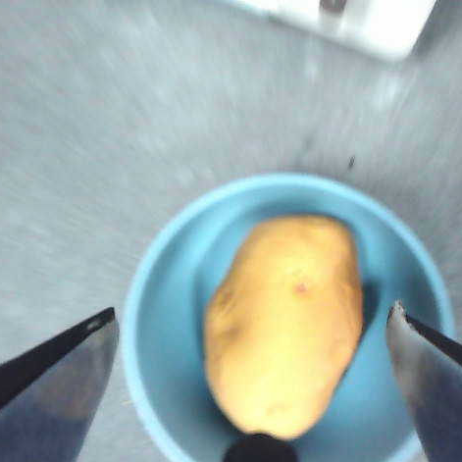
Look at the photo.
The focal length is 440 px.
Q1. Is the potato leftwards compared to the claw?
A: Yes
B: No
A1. B

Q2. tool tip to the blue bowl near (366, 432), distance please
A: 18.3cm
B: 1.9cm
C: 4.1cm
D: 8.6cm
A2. D

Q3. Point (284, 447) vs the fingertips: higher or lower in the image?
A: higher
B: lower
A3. B

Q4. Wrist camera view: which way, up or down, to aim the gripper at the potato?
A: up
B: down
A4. B

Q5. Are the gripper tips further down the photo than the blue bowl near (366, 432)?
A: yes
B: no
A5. B

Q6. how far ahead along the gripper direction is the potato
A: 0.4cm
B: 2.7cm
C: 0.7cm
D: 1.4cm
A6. B

